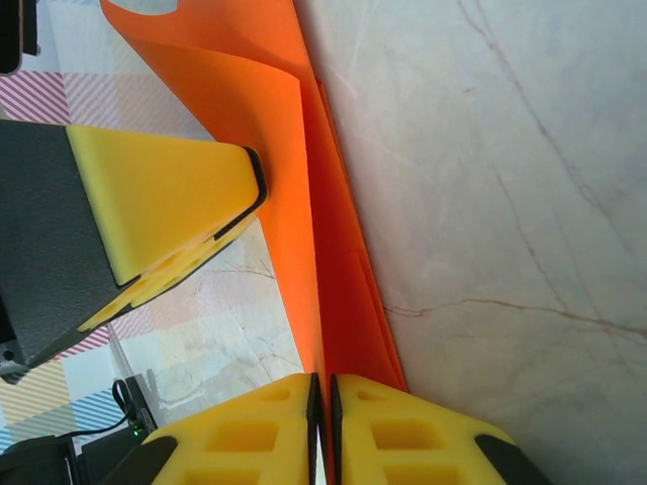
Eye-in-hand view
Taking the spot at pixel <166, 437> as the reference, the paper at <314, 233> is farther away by 32 millimeters.
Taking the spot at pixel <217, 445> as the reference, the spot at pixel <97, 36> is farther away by 207 millimeters.
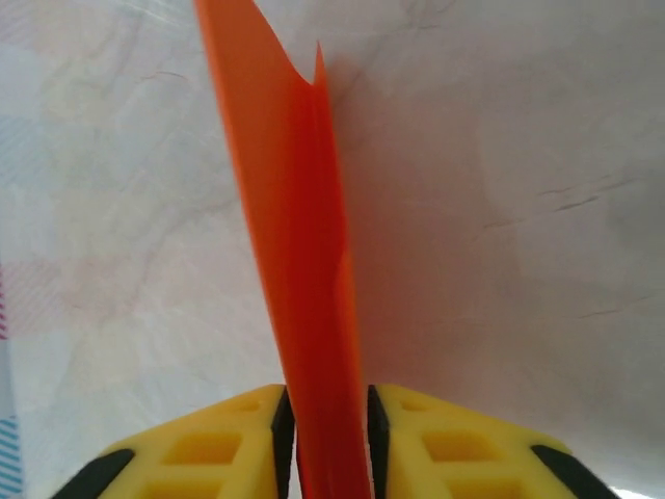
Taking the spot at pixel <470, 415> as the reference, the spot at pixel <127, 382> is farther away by 184 millimeters.
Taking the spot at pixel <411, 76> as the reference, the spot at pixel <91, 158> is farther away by 141 millimeters.
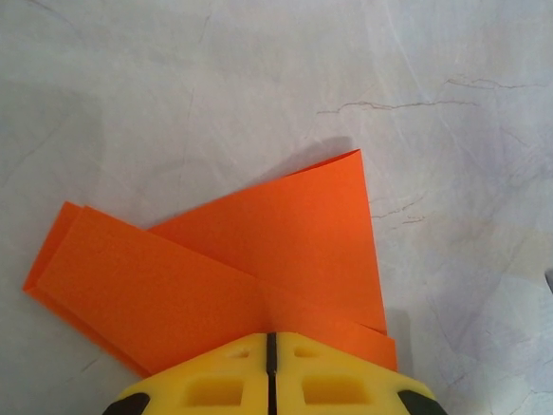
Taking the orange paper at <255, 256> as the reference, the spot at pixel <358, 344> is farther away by 23 millimeters.
